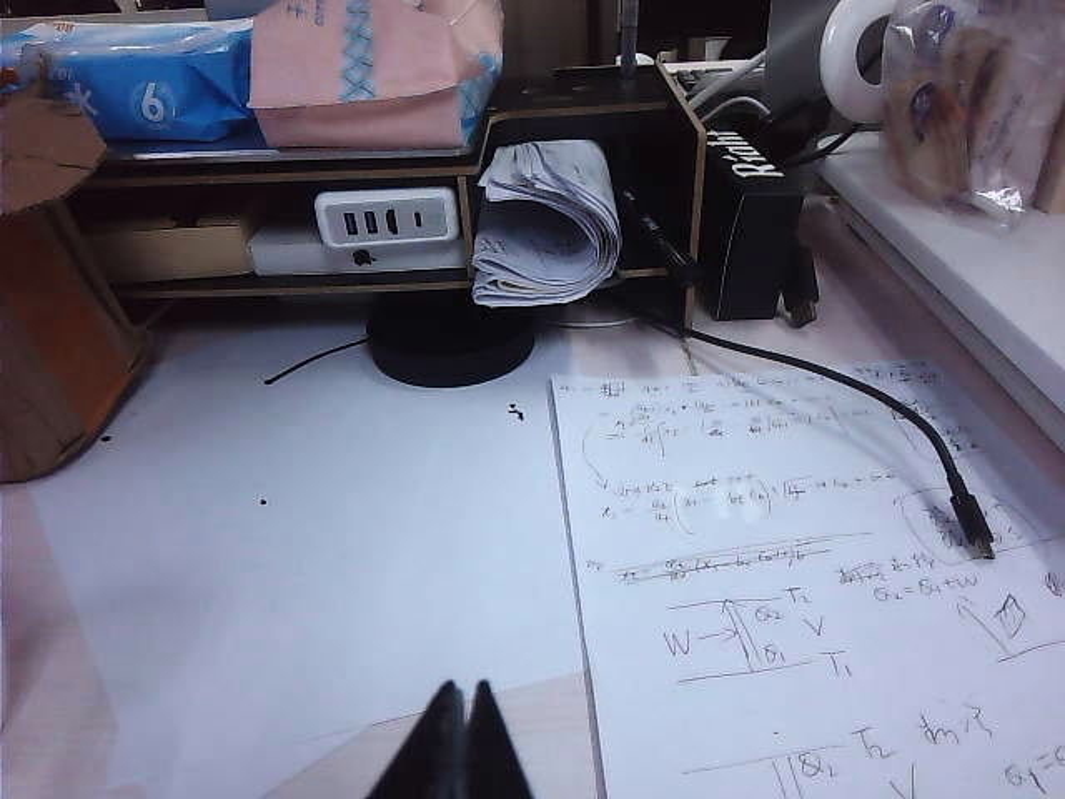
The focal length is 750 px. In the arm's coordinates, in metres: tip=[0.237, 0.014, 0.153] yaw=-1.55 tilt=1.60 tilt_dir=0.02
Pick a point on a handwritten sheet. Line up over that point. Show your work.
Handwritten sheet: pixel (799, 568)
Where the gripper would land: below the picture
Gap right in the picture ≈ 0.098 m
Gap up in the picture ≈ 0.162 m
Picture right, in the arm's axes = (cos(yaw), sin(yaw)) = (cos(-1.55), sin(-1.55)) = (0.021, -1.000)
Picture up, in the arm's axes = (-sin(yaw), cos(yaw)) = (1.000, 0.021)
Move = gap right × picture right + gap up × picture up = 0.098 × (0.021, -1.000) + 0.162 × (1.000, 0.021) = (0.164, -0.095) m
New position = tip + move = (0.237, 0.014) + (0.164, -0.095) = (0.401, -0.081) m
Distance to move = √(0.164² + (-0.095)²) = 0.190 m
Lined up before the move (within 0.02 m)? 0.190 ≥ 0.02, so no
